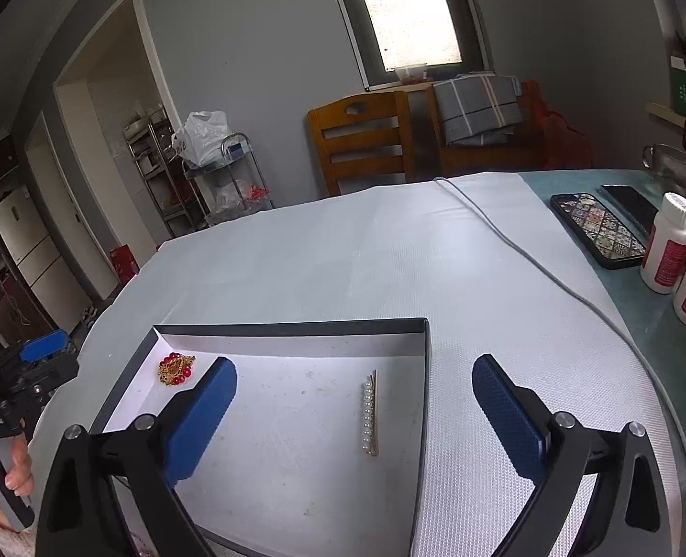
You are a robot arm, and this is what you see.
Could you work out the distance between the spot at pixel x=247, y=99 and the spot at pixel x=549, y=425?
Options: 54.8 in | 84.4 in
54.8 in

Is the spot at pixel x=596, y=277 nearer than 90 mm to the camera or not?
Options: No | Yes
No

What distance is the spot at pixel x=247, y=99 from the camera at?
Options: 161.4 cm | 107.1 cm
107.1 cm

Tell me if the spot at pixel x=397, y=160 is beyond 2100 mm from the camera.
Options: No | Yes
No

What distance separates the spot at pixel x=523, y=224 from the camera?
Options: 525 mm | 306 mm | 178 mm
306 mm

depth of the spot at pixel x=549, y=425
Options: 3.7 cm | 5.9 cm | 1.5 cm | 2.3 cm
5.9 cm

